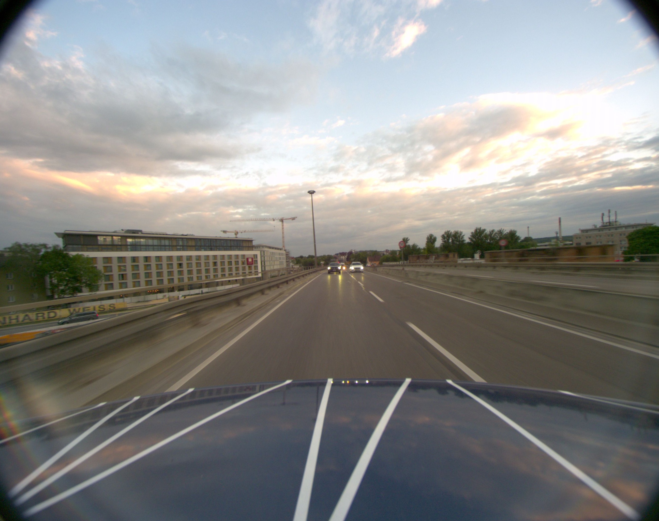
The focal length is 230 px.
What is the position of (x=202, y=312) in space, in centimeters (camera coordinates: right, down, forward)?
(-292, 112, 525)

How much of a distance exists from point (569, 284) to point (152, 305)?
76.8 m

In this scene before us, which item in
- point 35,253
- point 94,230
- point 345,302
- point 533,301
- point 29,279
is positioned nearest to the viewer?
point 533,301

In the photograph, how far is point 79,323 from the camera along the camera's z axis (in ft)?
131

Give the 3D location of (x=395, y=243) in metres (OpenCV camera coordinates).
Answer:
(5.90, -1.74, 20.93)

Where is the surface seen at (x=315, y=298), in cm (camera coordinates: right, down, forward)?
(-73, 162, 1072)

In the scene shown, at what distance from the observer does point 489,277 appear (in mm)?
16675

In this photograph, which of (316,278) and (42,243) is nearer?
(316,278)

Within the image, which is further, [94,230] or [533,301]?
[94,230]

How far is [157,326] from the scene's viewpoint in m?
4.01

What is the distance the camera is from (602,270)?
42.7ft

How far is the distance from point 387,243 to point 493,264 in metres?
10.7

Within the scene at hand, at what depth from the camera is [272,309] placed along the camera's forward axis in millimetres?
8319

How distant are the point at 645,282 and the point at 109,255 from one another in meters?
110

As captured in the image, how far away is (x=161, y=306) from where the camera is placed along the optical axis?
5884 centimetres

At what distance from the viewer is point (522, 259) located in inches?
750

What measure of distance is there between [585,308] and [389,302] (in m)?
5.20

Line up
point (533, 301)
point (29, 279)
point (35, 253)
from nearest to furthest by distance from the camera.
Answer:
point (533, 301), point (35, 253), point (29, 279)

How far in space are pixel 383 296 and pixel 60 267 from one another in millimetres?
81475

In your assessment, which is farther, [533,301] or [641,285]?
[641,285]

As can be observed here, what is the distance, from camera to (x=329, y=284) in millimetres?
16506

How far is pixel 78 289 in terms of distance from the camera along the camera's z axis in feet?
210

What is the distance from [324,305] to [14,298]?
88.9 meters
